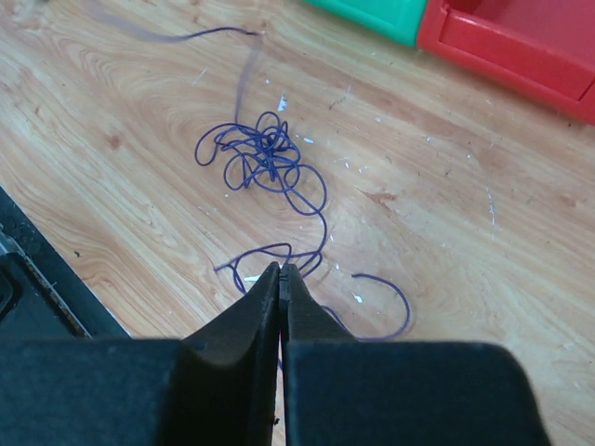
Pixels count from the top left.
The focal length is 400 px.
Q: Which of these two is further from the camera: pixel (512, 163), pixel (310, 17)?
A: pixel (310, 17)
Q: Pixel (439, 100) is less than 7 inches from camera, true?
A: no
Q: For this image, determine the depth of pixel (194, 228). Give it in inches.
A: 12.9 inches
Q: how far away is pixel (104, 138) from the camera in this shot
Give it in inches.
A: 15.3 inches
